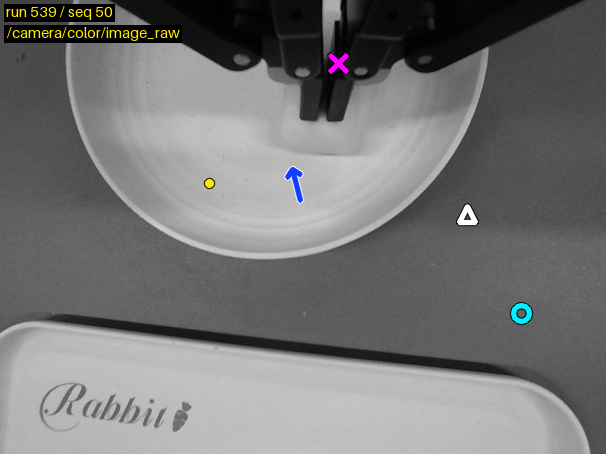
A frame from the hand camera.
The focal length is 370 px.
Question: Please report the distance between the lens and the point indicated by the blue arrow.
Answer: approximately 18.5 cm

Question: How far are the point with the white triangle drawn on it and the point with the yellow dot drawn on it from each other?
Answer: approximately 13.0 cm

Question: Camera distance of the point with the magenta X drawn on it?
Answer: approximately 13.3 cm

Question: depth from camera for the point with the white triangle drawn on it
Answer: approximately 18.2 cm

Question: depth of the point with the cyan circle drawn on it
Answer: approximately 17.8 cm

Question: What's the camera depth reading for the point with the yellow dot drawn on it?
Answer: approximately 18.5 cm

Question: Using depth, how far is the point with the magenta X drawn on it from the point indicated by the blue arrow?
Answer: approximately 6.3 cm

